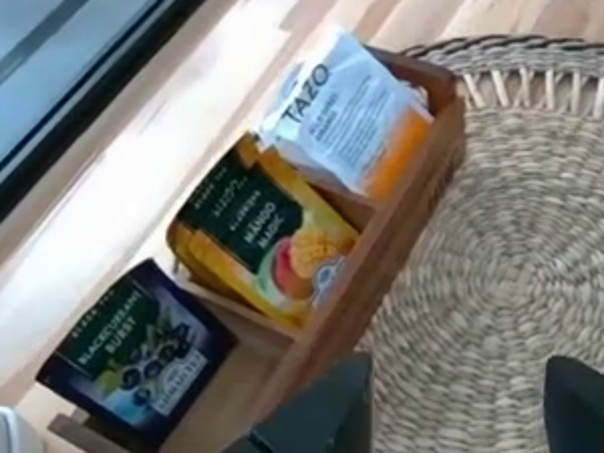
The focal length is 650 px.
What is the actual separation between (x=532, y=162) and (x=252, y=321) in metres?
0.185

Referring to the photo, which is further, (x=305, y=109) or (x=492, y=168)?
(x=492, y=168)

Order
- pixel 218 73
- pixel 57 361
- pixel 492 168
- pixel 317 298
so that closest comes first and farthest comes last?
1. pixel 57 361
2. pixel 317 298
3. pixel 492 168
4. pixel 218 73

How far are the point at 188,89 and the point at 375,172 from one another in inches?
7.34

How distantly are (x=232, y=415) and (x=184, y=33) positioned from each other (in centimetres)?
30.0

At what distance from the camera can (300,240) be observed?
0.313 m

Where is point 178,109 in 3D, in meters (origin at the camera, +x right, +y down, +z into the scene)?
(-0.078, -0.075, 0.452)

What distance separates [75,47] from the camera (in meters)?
2.042

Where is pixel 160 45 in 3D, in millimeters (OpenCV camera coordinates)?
(-96, -126, 491)

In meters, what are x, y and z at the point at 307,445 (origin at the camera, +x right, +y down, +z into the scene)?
(0.001, 0.024, 0.070)

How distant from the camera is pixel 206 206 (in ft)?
0.979

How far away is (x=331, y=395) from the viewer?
0.086 metres

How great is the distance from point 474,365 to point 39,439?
0.213 meters

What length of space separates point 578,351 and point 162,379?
0.193 m

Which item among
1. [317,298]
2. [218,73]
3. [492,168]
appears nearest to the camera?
[317,298]

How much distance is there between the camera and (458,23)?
1.522ft

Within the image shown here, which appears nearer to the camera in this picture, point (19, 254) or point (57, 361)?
point (57, 361)

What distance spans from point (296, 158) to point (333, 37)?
0.063 metres

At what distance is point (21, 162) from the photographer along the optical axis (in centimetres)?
42.8

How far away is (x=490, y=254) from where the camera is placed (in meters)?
0.335

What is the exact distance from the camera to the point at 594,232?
329mm

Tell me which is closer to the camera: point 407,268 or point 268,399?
point 268,399

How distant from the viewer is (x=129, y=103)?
1.520ft
